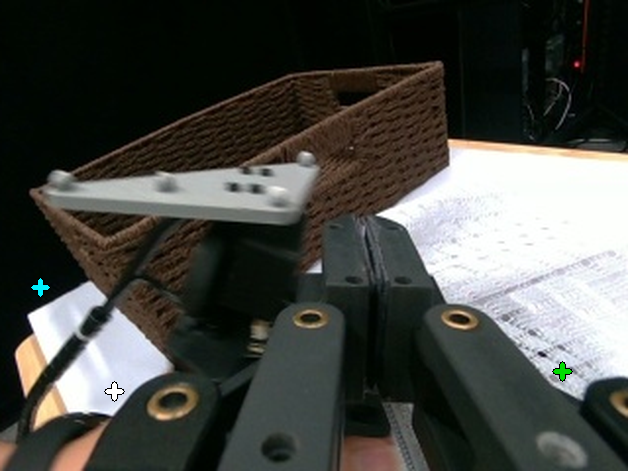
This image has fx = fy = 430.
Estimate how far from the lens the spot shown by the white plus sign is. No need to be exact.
34 centimetres from the camera.
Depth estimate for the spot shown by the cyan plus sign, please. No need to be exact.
Its depth is about 103 centimetres.
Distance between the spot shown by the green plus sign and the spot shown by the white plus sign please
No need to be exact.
Looks like 31 centimetres.
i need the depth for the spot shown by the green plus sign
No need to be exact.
Maybe 24 centimetres.
